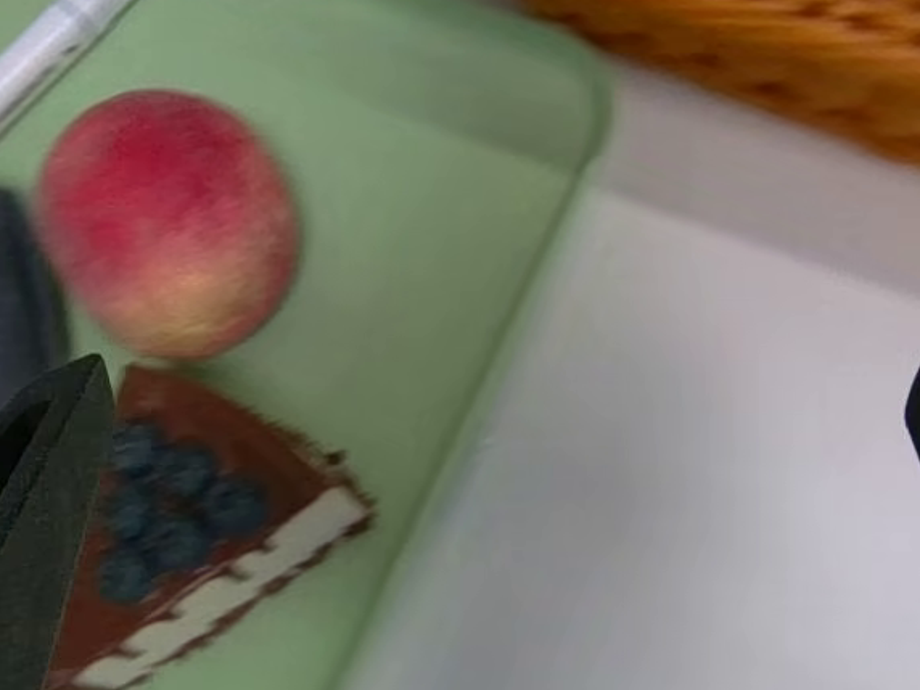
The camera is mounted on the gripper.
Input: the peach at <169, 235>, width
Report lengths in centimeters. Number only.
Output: 7
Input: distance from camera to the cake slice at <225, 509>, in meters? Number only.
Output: 0.26
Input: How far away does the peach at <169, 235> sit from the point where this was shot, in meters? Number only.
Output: 0.27
